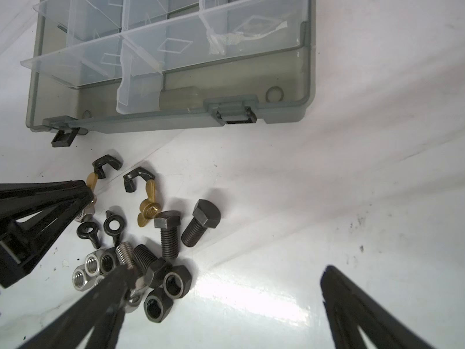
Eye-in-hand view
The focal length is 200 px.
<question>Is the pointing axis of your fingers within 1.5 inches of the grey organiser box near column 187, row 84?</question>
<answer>No</answer>
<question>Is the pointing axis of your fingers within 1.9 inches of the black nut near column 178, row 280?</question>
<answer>No</answer>
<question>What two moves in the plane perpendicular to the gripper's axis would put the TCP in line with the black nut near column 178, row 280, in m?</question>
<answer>Left by 0.043 metres, down by 0.092 metres</answer>
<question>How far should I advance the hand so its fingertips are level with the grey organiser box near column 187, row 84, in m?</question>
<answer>0.158 metres</answer>
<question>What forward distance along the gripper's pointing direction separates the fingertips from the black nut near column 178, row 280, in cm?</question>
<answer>6.1 centimetres</answer>
